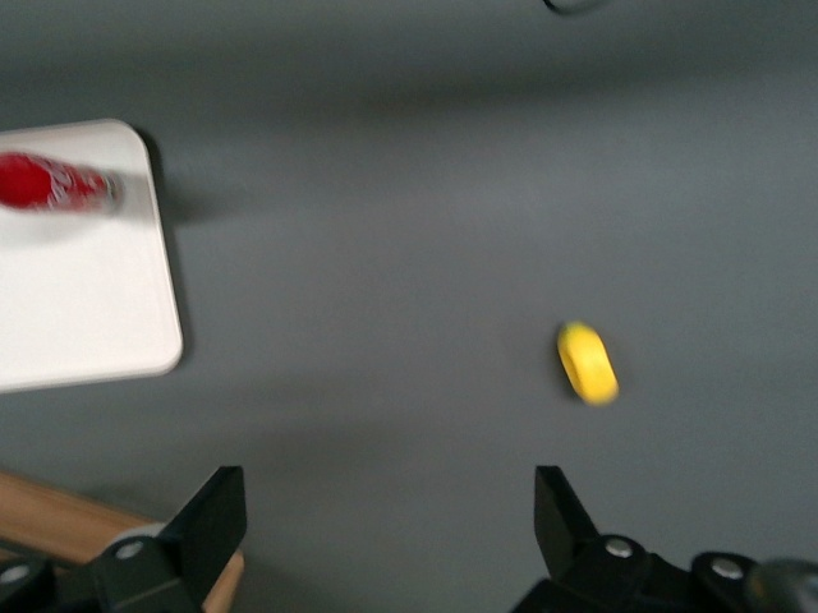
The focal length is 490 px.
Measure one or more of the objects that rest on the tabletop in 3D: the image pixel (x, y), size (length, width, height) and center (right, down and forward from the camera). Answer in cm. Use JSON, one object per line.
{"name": "yellow computer mouse", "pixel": [587, 364], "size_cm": [9.0, 4.5, 5.5], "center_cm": [18.7, 6.0, 52.9]}

